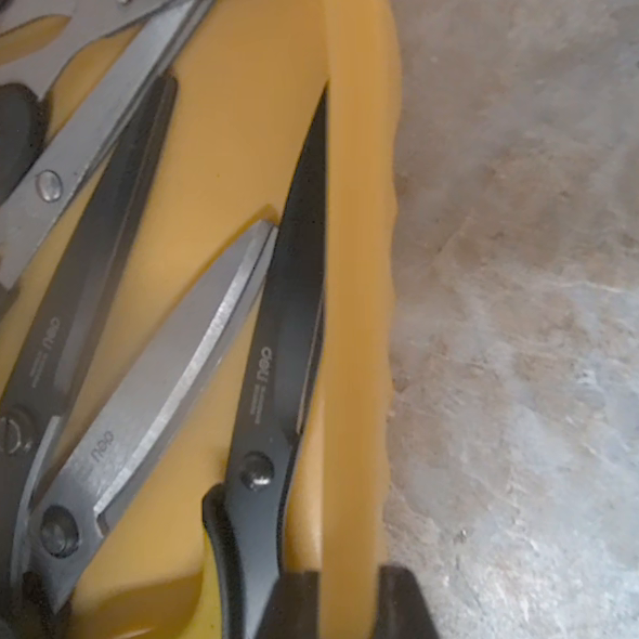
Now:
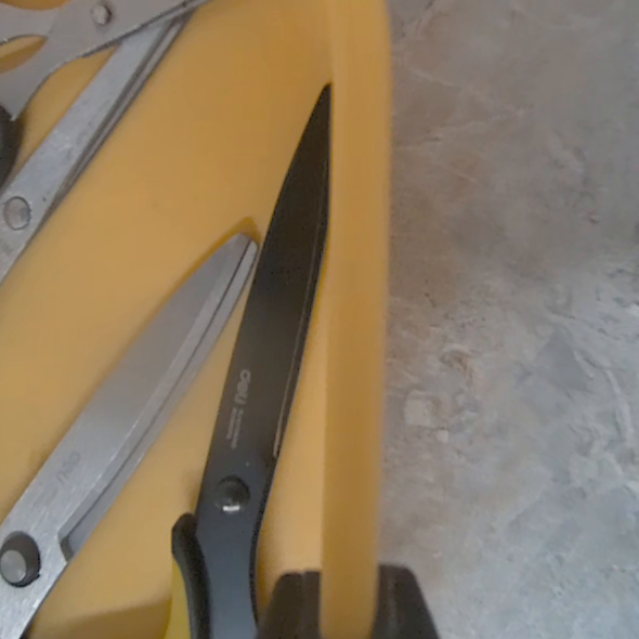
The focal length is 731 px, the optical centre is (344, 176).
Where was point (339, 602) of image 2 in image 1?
on the gripper
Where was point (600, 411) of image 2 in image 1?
out of view
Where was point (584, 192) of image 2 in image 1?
out of view
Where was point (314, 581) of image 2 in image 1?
on the gripper
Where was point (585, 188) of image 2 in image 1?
out of view
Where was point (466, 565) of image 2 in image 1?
out of view
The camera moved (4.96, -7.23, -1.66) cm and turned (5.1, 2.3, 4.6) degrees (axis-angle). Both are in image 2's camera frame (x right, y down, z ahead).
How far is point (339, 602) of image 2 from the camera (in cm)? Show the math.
In image 1: it moves with the camera, so can't triangulate
Depth by eye ≈ 7.6 cm
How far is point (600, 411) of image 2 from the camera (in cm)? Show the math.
In image 1: out of view, so can't triangulate
Depth by eye ≈ 13.9 cm
